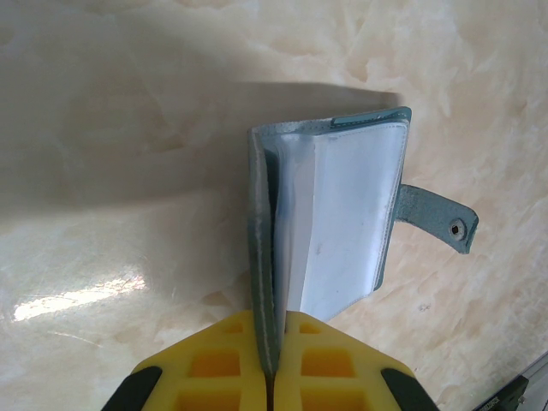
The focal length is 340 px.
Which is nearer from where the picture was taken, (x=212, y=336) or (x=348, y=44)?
(x=212, y=336)

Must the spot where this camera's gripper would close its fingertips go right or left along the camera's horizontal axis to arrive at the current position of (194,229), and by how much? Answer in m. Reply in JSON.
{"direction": "left", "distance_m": 0.029}

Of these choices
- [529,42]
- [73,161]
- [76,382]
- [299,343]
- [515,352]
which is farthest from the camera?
[515,352]

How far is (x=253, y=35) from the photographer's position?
0.115 m

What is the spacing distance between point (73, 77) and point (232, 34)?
0.051m

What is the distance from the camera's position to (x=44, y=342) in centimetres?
11.5

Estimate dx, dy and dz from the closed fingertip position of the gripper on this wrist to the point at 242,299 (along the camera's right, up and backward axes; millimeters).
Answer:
(-13, -7, -61)

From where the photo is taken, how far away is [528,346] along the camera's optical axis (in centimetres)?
44.2

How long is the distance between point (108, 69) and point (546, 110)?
292mm

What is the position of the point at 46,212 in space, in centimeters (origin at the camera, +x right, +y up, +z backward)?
(-6.8, -0.1, -10.2)

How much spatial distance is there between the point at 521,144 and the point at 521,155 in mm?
10

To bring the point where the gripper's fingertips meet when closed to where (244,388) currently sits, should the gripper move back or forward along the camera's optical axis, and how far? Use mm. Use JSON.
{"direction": "back", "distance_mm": 36}

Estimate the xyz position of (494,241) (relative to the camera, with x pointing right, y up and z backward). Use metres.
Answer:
(0.187, -0.028, -0.276)

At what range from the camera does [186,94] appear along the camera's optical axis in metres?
0.111

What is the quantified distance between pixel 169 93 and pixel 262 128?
0.034 metres

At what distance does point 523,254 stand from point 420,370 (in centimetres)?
15.1

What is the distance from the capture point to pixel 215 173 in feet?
0.414

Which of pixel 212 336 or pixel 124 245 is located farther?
pixel 124 245

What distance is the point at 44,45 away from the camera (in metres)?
0.088

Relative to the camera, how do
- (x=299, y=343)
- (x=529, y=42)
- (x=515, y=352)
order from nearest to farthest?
(x=299, y=343) → (x=529, y=42) → (x=515, y=352)

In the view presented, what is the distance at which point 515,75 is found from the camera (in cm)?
20.8

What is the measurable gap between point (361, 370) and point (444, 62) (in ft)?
0.546

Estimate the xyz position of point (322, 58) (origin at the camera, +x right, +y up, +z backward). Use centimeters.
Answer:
(2.1, 5.9, -13.3)

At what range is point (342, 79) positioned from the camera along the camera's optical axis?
14.1cm

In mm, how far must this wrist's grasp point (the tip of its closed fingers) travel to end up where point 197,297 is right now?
57

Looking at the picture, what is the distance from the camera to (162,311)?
135mm

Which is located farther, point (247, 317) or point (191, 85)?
point (191, 85)
